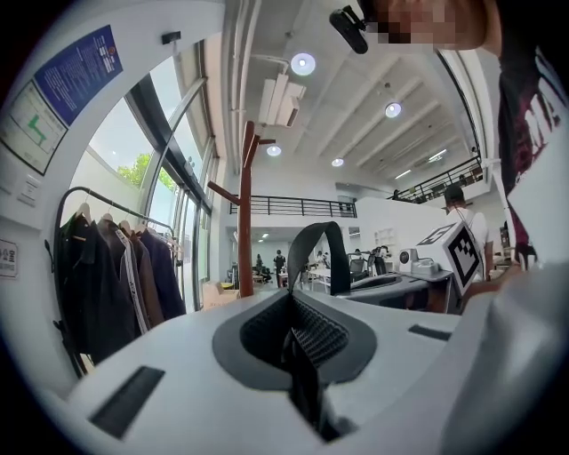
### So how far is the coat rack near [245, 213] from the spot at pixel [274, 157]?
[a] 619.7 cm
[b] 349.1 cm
[a]

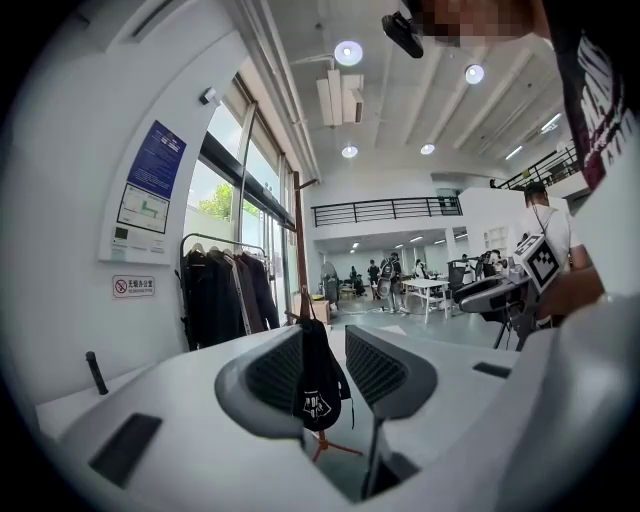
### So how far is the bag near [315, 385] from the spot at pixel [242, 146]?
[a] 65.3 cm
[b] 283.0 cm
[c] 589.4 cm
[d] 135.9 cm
[b]

